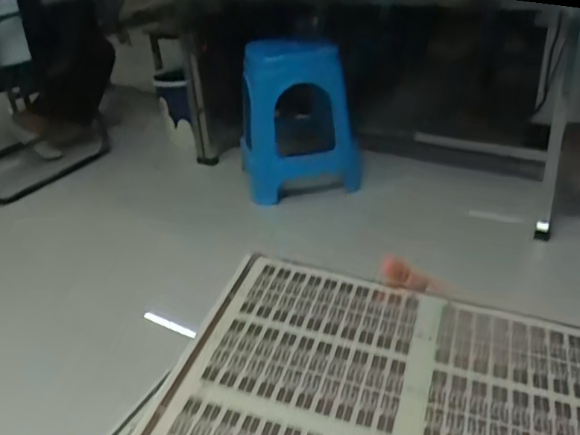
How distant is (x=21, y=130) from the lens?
83.30 inches

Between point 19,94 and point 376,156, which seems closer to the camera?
point 376,156

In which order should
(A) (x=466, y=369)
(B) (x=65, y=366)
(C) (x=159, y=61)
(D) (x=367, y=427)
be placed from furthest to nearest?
(C) (x=159, y=61), (B) (x=65, y=366), (A) (x=466, y=369), (D) (x=367, y=427)

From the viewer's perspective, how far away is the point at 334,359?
1.152 feet

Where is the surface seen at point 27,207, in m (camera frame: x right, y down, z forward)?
(-0.841, -0.032, 1.876)

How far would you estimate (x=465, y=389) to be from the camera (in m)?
0.341

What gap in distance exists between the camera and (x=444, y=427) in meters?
0.318

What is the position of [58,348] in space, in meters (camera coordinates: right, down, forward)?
(-0.815, 0.460, 2.063)

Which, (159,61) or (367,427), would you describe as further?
(159,61)

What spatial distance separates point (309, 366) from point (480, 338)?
113 millimetres

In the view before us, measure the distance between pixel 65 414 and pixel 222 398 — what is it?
6.745 ft

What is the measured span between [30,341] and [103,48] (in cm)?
107.2

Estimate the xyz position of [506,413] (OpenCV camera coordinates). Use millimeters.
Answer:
(121, 109, 328)

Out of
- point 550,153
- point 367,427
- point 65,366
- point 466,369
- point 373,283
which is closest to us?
point 367,427

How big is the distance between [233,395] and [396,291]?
139mm

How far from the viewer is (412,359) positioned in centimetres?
35.9

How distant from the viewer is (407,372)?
349mm

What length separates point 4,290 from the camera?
1.980 m

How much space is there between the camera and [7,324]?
6.630 feet

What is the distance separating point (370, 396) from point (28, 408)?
2080mm

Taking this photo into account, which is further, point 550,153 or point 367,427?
point 550,153

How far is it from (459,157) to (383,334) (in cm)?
185.8

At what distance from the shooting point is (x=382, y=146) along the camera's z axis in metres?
1.976
